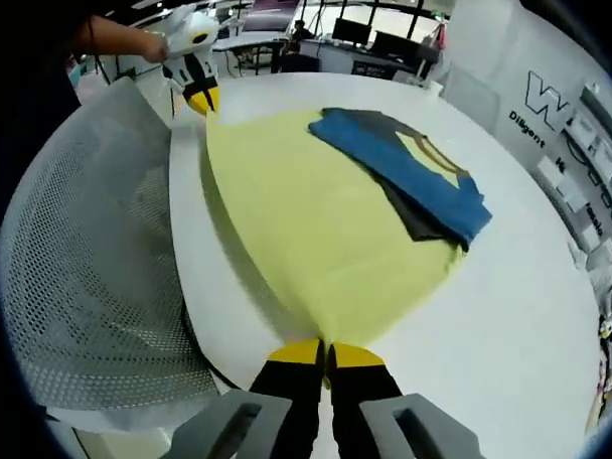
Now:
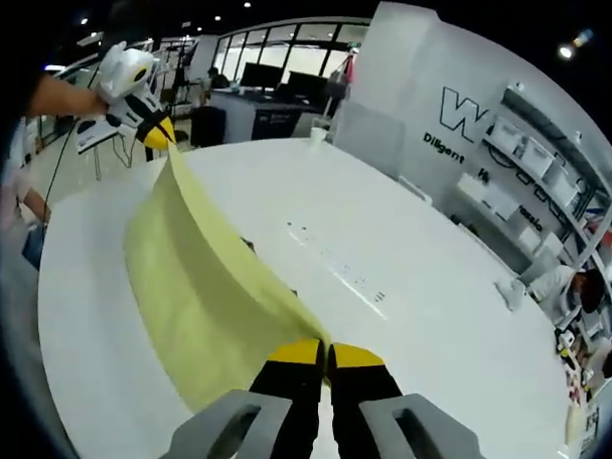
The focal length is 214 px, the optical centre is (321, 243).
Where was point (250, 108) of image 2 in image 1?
[347, 58]
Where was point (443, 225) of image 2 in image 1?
[533, 184]
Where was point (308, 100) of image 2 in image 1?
[402, 59]
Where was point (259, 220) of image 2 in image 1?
[425, 128]
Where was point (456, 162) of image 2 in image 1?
[537, 145]
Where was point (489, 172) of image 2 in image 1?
[565, 163]
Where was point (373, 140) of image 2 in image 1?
[475, 104]
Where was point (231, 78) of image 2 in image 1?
[313, 32]
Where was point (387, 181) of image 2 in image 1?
[491, 138]
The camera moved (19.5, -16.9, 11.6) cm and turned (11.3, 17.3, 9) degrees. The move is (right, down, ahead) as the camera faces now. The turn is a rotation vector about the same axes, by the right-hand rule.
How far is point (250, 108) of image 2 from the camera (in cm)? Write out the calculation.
In image 1: (347, 58)
Lens distortion: too large to triangulate
Estimated depth ≈ 174.1 cm
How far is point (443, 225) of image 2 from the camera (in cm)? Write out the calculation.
In image 1: (533, 184)
Lens distortion: too large to triangulate
Estimated depth ≈ 67.4 cm
